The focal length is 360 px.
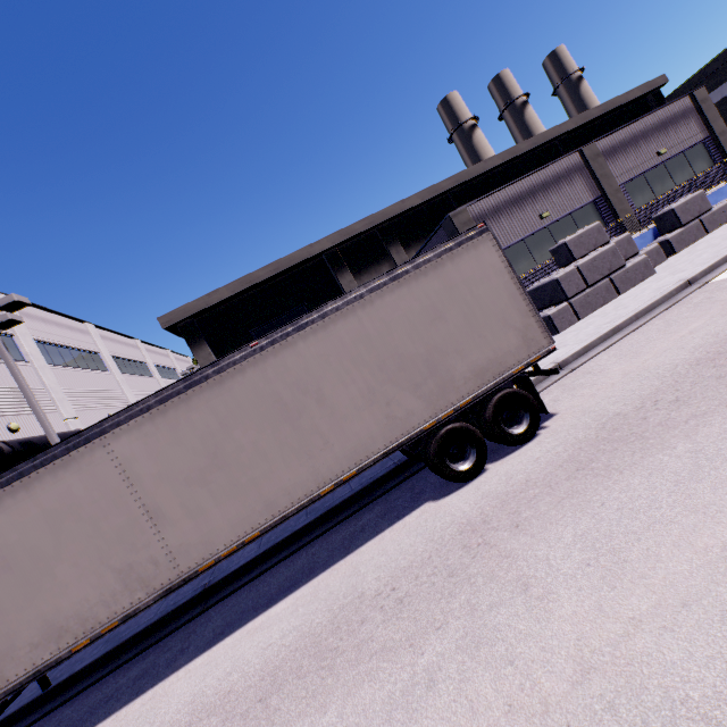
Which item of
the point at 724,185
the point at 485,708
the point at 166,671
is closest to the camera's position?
the point at 485,708

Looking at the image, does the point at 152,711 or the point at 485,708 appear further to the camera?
the point at 152,711

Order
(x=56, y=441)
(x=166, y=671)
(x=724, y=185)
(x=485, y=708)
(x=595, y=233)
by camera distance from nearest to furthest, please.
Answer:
1. (x=485, y=708)
2. (x=166, y=671)
3. (x=56, y=441)
4. (x=595, y=233)
5. (x=724, y=185)

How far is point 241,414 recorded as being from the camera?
598 cm

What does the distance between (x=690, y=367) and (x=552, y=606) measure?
526 centimetres

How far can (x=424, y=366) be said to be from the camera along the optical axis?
6.57 meters

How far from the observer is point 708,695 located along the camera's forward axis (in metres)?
2.26

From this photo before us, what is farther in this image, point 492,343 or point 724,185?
point 724,185

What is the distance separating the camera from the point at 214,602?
24.4 feet

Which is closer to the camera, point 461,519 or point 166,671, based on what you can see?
point 461,519

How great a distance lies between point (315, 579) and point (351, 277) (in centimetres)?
1981

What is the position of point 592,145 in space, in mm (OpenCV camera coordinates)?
(11374, -10809, 18062)

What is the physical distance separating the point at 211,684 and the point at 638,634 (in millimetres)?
5330

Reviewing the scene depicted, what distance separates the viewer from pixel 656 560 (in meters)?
3.28

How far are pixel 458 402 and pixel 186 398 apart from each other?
4.64 meters

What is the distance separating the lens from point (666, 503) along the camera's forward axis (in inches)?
150

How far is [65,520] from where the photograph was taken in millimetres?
5438

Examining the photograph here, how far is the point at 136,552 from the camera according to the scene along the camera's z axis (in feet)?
18.2

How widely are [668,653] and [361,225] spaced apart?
23.9m

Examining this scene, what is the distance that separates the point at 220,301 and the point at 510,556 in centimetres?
2126

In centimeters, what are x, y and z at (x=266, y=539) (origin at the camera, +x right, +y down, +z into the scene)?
(-235, 425, 880)

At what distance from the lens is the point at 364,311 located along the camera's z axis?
647cm

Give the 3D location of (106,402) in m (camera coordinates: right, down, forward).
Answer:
(-16.57, 2.52, 23.41)
